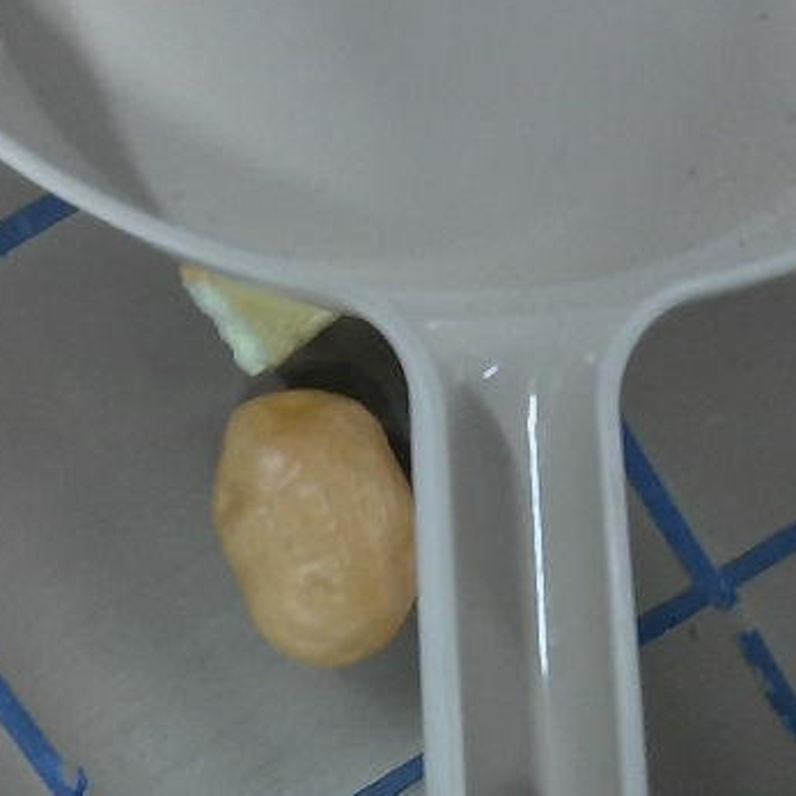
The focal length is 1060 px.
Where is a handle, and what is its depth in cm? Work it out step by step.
Position in the image: (531, 689)
Opposite edges: (426, 693), (639, 682)
Size in the image = √((639 - 426)² + (693 - 682)²) = 213 px
Real size ≈ 3.0 cm
Distance from the camera = focal length · real size / size in the image = 1060 · 3.0 / 213 = 14.9 cm
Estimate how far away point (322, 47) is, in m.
0.220
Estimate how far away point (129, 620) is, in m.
0.378
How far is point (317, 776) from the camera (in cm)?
39.0
